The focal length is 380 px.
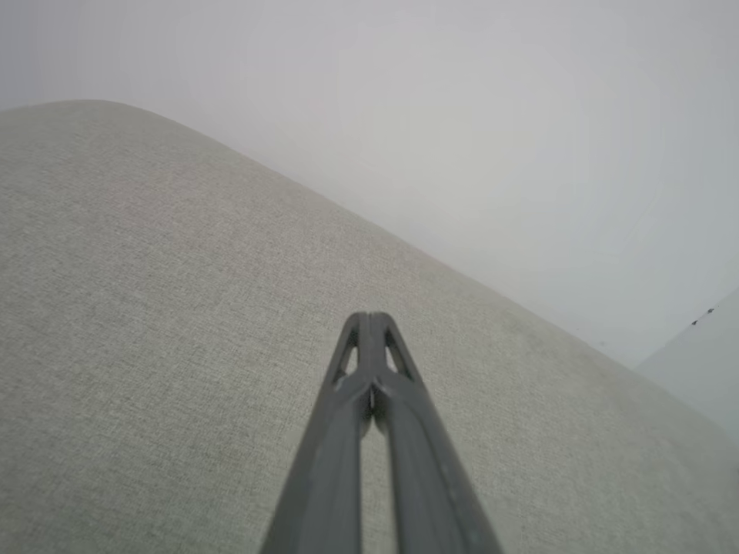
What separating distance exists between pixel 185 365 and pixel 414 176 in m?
0.489

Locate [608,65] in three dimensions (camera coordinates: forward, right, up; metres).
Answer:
(0.500, 0.332, 0.294)

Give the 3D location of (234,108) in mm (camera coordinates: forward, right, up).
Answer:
(572, -207, 261)

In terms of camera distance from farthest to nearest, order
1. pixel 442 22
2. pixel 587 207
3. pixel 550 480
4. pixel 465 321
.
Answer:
pixel 587 207
pixel 442 22
pixel 465 321
pixel 550 480

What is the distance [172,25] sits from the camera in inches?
20.35

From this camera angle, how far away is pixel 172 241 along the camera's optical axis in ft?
0.888

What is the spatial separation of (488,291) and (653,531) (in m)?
0.245

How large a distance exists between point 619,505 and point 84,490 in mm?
326

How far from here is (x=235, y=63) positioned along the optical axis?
0.539 metres

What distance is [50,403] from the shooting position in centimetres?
16.7

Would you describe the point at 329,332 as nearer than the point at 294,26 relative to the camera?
Yes

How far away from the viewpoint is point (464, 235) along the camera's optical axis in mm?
662

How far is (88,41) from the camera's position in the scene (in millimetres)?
535

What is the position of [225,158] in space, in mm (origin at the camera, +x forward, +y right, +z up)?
(424, -162, 136)

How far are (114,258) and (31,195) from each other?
0.262 feet

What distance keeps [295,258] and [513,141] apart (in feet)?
1.395

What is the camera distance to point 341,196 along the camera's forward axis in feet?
2.083

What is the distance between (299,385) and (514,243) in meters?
0.543

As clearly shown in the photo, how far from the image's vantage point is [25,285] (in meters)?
0.198

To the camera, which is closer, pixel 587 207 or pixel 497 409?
pixel 497 409

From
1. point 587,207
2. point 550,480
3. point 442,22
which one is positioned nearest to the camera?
point 550,480

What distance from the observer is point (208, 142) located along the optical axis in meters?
0.441

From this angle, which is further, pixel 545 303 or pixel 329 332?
pixel 545 303
